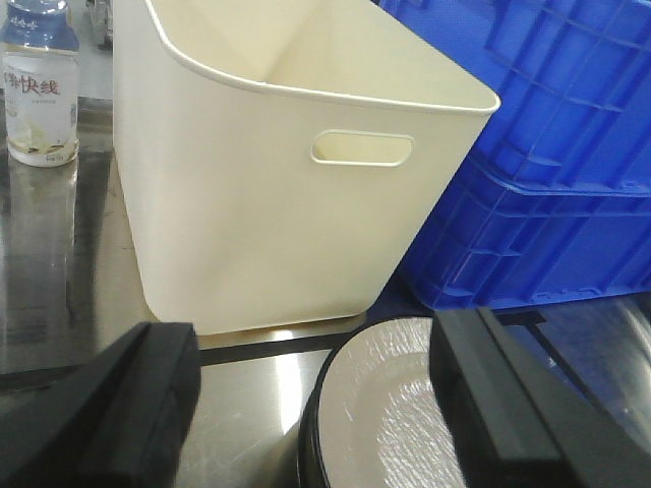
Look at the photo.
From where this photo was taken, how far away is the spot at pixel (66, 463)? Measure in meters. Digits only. 0.07
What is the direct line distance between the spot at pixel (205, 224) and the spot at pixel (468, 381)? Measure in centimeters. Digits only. 26
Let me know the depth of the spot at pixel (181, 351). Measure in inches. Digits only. 4
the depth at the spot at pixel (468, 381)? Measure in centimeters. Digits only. 8
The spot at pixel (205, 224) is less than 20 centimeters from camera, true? No.
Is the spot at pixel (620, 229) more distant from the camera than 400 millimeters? Yes.
